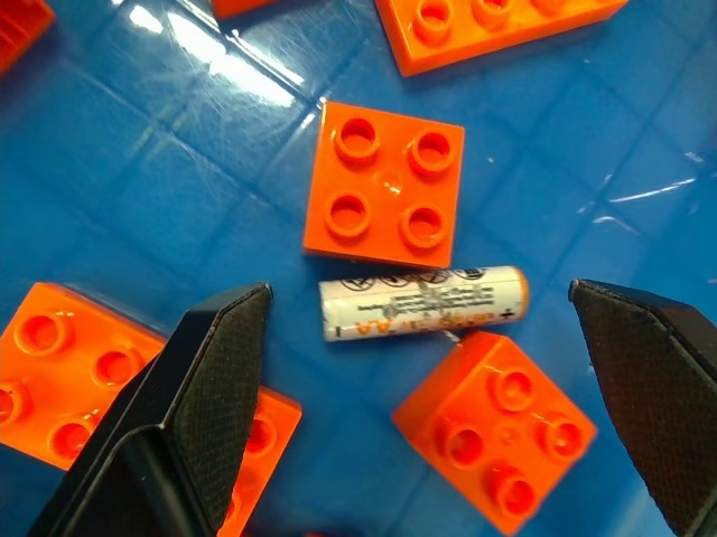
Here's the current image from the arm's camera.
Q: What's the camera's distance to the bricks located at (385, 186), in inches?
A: 3.8
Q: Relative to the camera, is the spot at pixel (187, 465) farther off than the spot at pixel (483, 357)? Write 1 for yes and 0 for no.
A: 0
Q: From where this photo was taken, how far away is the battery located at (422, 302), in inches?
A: 4.0
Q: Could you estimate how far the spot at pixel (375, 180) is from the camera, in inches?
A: 3.8
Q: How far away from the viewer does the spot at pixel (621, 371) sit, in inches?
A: 3.3
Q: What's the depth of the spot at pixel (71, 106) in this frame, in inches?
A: 4.0
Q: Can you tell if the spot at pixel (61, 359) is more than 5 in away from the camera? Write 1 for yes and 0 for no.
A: 0
